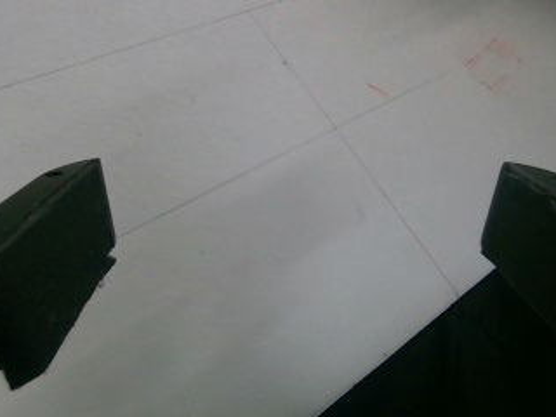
Check: the surface at 158,271 nearer than 11 cm to camera?
Nope
For the surface at 167,395 and the surface at 388,353, which is farther from the camera?
The surface at 388,353
The surface at 421,324 and the surface at 264,325: distance in centimetres?
Roughly 7.5 cm
I want the one farther from the camera, the surface at 92,270 or the surface at 421,324.
The surface at 421,324
i need the depth for the surface at 264,325
(Unit: centimetres)
Roughly 16.3 cm
what depth is the surface at 343,235 at
(Unit: centimetres)
Roughly 18.6 cm
What's the length of the vector from the surface at 167,395 to the surface at 343,235 in centimetres?
Roughly 10.4 cm
